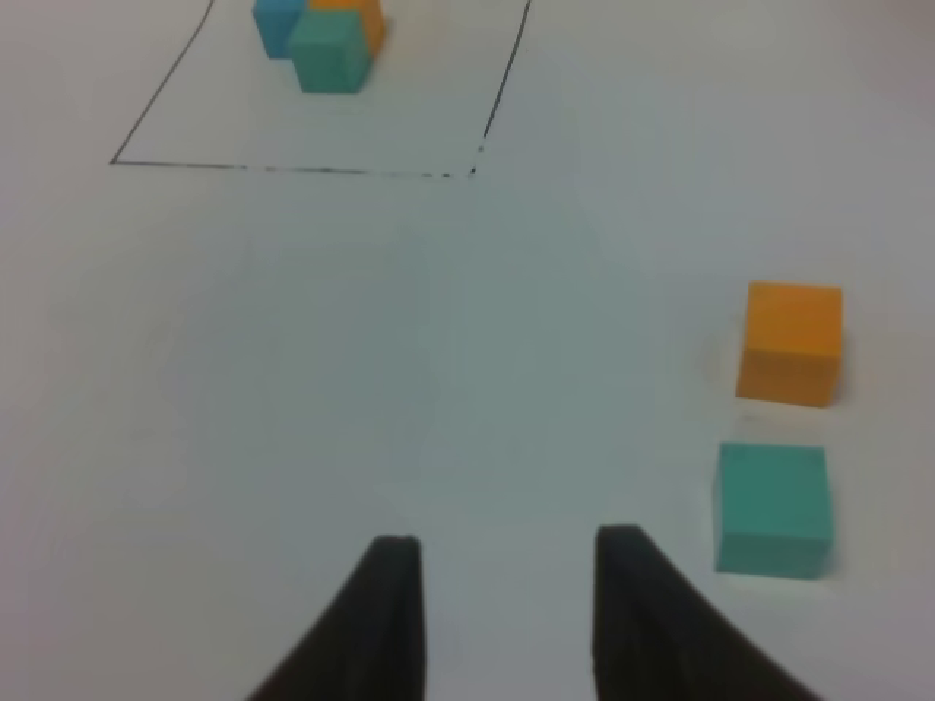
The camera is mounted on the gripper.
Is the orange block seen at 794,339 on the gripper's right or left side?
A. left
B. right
B

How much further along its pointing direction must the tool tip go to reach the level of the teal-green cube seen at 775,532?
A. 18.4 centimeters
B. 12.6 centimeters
A

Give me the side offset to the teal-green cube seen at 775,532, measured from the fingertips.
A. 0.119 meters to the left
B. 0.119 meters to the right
B

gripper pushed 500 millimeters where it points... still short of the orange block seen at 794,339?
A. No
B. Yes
A

